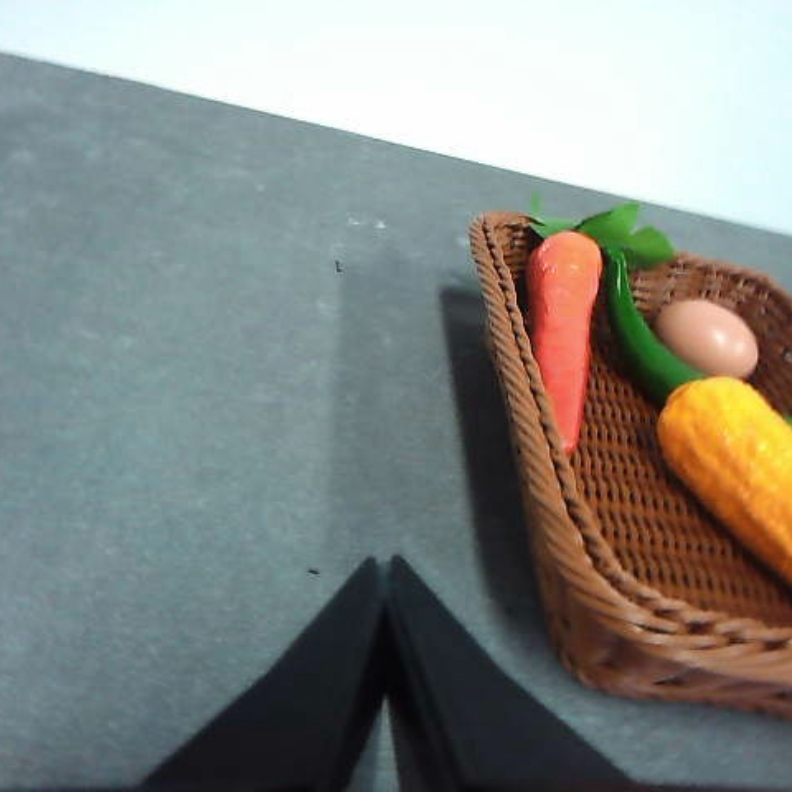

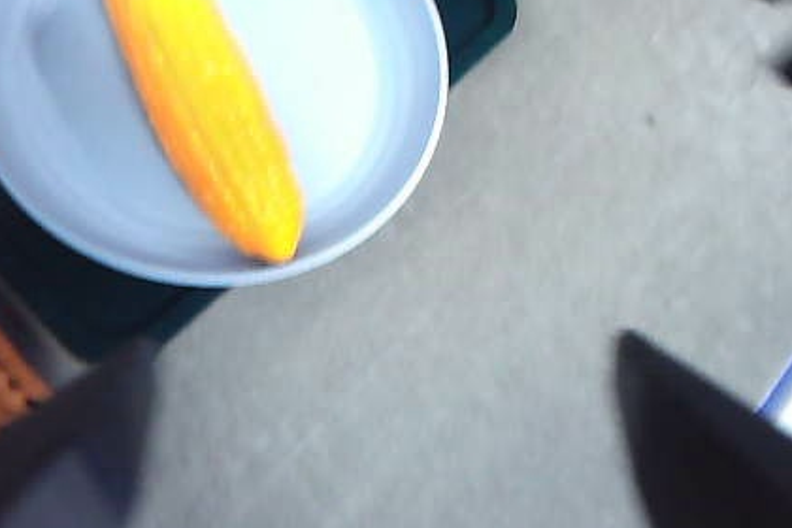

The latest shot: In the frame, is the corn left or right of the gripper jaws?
Left.
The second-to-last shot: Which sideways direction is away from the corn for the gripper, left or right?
Left.
